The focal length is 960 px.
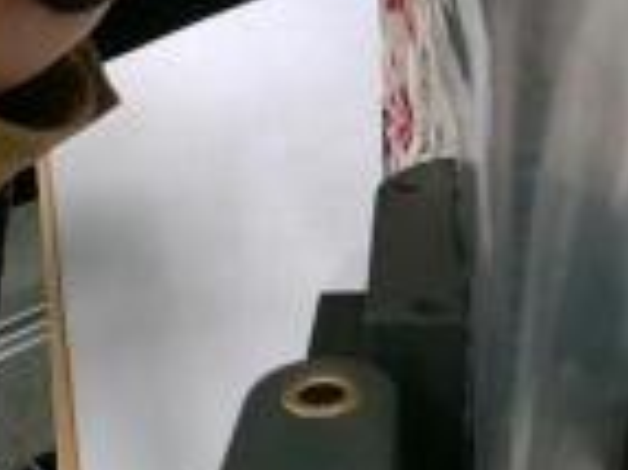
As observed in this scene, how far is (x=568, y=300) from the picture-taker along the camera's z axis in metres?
0.07

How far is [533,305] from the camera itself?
71 mm

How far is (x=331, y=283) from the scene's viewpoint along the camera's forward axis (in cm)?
38.6

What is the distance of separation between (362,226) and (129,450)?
0.12 metres

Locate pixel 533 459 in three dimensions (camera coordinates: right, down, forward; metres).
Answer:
(0.018, 0.018, 0.078)

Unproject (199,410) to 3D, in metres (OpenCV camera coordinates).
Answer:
(-0.040, 0.064, 0.363)

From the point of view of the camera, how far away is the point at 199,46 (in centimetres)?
56.4

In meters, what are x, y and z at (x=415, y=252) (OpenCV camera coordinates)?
(0.010, 0.002, 0.091)

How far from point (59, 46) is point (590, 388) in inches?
11.00

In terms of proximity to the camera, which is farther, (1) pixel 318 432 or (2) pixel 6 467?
(2) pixel 6 467

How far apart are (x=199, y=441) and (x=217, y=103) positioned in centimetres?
21.5

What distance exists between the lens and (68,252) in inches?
18.27

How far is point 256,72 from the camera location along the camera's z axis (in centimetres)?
52.3

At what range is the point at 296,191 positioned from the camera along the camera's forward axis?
1.435 feet

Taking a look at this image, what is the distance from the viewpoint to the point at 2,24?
30.8cm

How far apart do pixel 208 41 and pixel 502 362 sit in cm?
51.0

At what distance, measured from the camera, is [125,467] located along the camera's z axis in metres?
0.36

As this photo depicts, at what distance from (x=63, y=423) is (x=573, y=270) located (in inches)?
13.81

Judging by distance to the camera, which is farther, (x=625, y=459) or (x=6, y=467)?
(x=6, y=467)
